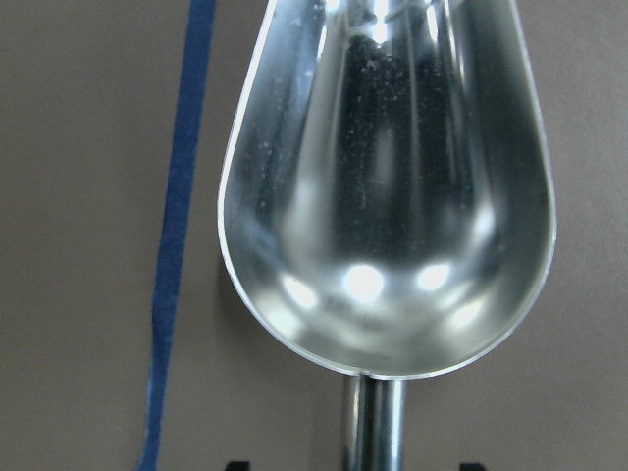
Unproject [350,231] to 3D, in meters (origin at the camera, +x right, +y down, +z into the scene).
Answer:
(0.012, -0.001, 0.158)

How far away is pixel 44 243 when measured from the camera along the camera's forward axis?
175mm

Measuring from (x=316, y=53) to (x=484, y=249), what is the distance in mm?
92

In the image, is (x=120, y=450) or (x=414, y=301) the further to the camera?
(x=120, y=450)

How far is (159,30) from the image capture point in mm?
171

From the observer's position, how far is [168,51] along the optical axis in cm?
17.1

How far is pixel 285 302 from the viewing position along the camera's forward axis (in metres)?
0.15

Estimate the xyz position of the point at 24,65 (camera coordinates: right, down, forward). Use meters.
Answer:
(-0.111, -0.064, 0.172)

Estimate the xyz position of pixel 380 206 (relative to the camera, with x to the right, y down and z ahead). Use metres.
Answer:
(0.023, -0.010, 0.159)

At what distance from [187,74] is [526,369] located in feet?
0.57

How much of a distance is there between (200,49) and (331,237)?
0.286ft

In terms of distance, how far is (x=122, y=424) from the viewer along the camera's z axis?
0.18 meters

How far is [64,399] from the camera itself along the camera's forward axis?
178 mm

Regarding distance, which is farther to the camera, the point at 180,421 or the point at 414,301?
the point at 180,421

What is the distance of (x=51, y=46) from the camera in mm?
171

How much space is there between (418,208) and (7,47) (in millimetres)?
166

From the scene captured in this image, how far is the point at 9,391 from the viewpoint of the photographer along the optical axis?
17.8cm

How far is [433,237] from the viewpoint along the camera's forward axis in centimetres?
15.8

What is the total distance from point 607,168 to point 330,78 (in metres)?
0.11

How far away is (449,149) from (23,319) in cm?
17.4
